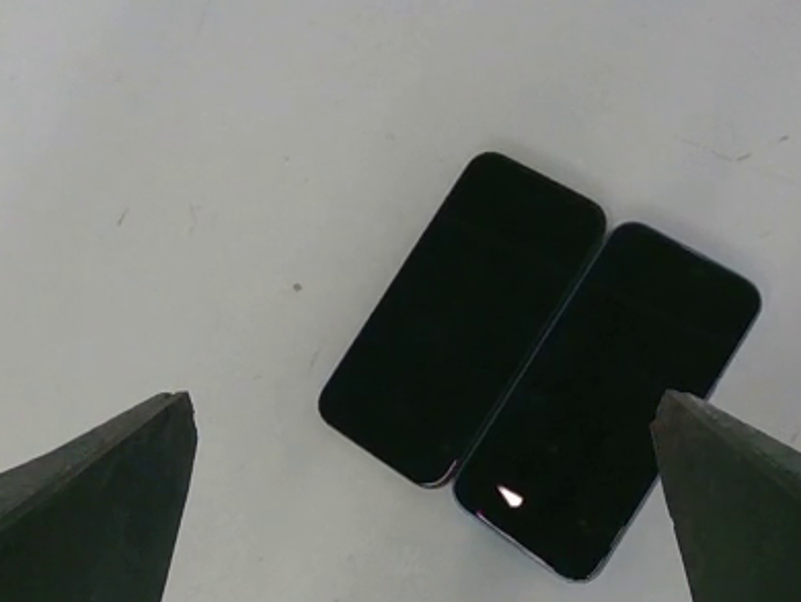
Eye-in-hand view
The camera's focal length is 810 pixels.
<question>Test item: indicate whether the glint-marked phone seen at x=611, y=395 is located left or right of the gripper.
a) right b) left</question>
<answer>a</answer>
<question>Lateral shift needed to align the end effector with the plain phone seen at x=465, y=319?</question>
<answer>1.8 cm to the right</answer>
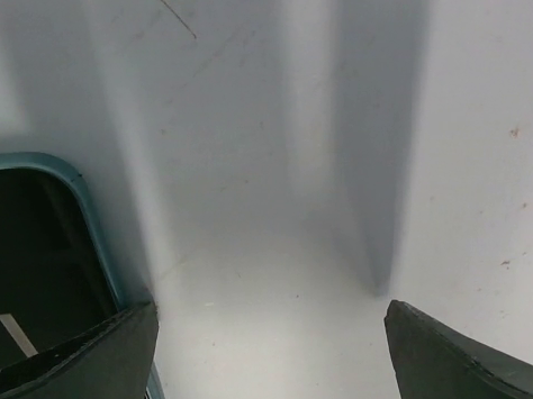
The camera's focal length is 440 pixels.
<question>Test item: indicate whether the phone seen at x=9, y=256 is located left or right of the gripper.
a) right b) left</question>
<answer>b</answer>
